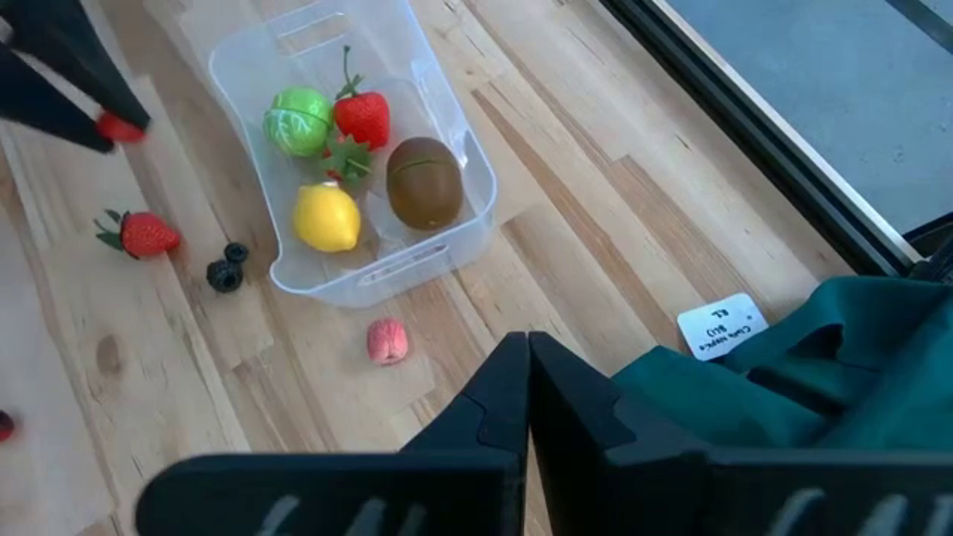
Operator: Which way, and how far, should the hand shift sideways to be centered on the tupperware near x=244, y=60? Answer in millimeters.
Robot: Left by 209 mm.
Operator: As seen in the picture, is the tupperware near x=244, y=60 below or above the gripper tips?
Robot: Above.
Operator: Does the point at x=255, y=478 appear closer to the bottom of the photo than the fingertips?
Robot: Yes.
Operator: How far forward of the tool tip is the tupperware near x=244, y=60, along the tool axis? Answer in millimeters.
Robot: 341 mm.
